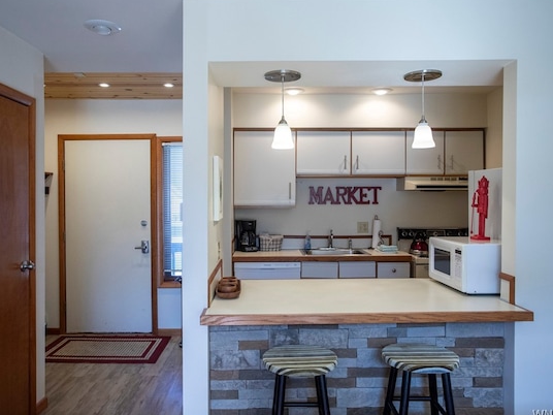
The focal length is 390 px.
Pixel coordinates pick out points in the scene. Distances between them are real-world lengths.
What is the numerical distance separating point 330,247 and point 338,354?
2095mm

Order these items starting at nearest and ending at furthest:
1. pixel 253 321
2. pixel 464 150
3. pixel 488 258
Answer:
pixel 253 321, pixel 488 258, pixel 464 150

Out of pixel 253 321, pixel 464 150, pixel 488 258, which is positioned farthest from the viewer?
pixel 464 150

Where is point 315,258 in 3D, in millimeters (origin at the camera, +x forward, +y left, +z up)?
(3551, -353, -469)

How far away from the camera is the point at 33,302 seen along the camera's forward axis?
2.44 m

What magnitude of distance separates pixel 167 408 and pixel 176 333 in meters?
1.37

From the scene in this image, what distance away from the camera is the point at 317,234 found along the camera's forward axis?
13.4 ft

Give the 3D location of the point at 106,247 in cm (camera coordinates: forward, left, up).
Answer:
(391, 175, -41)

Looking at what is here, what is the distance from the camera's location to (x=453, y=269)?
222cm

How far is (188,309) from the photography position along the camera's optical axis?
6.19 ft

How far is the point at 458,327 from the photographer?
199cm

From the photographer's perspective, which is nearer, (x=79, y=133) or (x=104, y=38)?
(x=104, y=38)

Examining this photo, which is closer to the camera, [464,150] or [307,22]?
[307,22]

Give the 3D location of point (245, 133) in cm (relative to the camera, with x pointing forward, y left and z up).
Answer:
(372, 31, 71)

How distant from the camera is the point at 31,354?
2.44 meters

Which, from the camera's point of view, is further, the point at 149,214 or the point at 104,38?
the point at 149,214

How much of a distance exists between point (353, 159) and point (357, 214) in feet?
2.09

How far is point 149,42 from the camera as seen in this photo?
2340 millimetres

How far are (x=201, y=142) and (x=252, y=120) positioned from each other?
1.93m

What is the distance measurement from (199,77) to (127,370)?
2514mm

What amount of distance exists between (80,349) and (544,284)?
12.1ft

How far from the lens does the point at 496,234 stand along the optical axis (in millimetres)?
2262

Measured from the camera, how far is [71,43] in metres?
2.34
